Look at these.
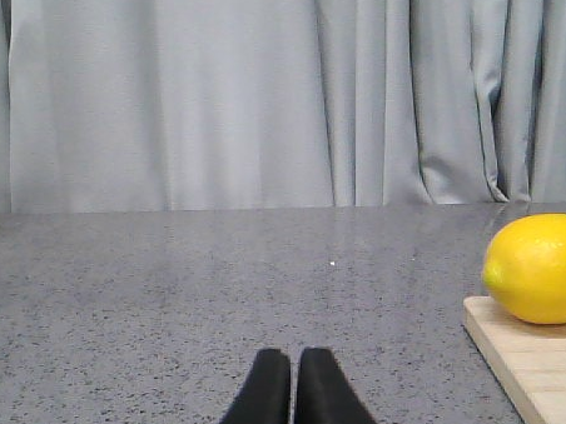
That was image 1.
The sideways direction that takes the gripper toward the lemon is right.
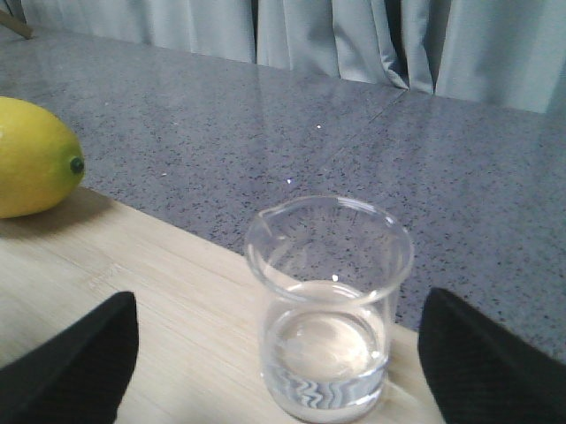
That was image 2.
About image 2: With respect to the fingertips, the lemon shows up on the left side of the frame.
